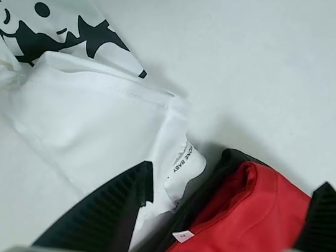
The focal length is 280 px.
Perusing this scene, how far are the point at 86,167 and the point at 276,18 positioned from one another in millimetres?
216

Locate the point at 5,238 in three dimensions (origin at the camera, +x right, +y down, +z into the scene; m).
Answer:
(-0.134, 0.093, 0.230)

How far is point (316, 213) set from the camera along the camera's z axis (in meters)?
0.095

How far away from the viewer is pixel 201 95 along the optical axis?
0.254 m

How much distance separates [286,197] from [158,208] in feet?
0.389

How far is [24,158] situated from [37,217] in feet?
0.170

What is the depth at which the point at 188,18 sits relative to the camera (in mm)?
240

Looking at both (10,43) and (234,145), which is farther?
(234,145)

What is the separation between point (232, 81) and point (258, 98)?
0.033m

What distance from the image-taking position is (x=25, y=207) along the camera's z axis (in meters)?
0.230

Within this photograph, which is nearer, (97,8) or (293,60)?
(97,8)

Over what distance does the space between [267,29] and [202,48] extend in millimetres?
65

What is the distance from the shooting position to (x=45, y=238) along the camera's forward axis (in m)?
0.083

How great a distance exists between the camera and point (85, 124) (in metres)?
0.232

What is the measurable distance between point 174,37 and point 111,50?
55 mm

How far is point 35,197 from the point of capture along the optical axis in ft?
0.757

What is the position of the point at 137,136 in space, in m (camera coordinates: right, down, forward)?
(-0.027, 0.009, 0.245)

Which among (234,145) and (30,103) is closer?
(30,103)

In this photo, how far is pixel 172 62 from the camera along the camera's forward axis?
0.795ft

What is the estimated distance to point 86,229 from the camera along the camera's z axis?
8.8cm

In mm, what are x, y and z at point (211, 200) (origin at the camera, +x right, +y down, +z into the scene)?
(39, 66, 246)
